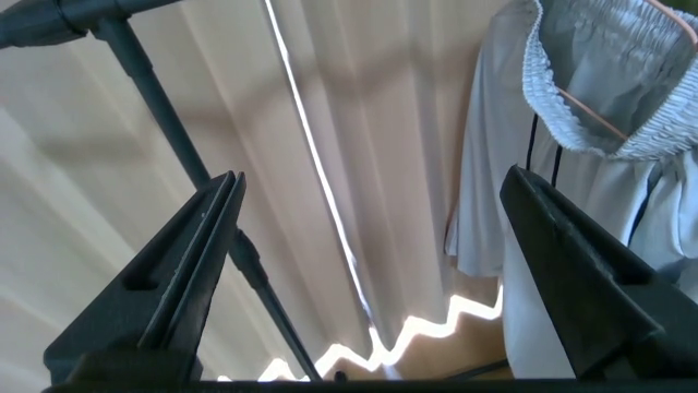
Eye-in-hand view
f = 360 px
Operator: What depth does the camera see the surface at x=413, y=312 at?
1. 114.9 centimetres
2. 324.3 centimetres
3. 193.0 centimetres
4. 544.8 centimetres
Robot: 1
Operator: farther from camera: the surface at x=331, y=370 than the surface at x=27, y=39?
1. Yes
2. No
Robot: 1
Operator: How far apart are the surface at x=349, y=356 and the surface at x=331, y=370 in real space, point to point?
1. 5.3 centimetres
2. 3.7 centimetres
3. 10.7 centimetres
4. 7.5 centimetres
Robot: 4
Operator: is the surface at x=349, y=356 further away than 84 centimetres from cam
1. No
2. Yes
Robot: 2
Operator: If I'm looking through this camera, how far away is the surface at x=471, y=340?
1. 38.0 centimetres
2. 189.4 centimetres
3. 64.9 centimetres
4. 110.9 centimetres
Robot: 4
